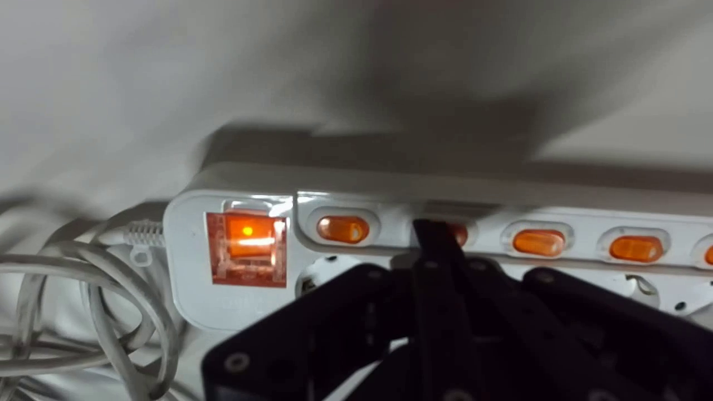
> Depth-wise, how much farther is pixel column 44, row 217 than pixel column 665, row 86? Report lengths in cm. Leave out the unit.
2.8
> Tell me if pixel column 394, row 187 is nearer to the camera than 30 centimetres. True or false?
true
> How far off is pixel column 394, row 187 from the big lit red switch located at column 246, row 245? Report lengths in cm. Leave out the unit.
6.6
> At what distance from the camera does the big lit red switch located at column 246, row 245 appear? Report lengths in cm. Leave out the unit.
17.0
> Can you tell how far pixel column 247, row 244 is from the camera? Report lengths in cm. Leave out the unit.
17.0
> Please compute the straight-line distance between pixel column 247, row 244 and pixel column 587, row 29. Report lengths in cm. Leave out the unit.
17.0
> From the camera's point of view, is pixel column 443, row 174 or pixel column 582, row 370 farther away?
pixel column 443, row 174
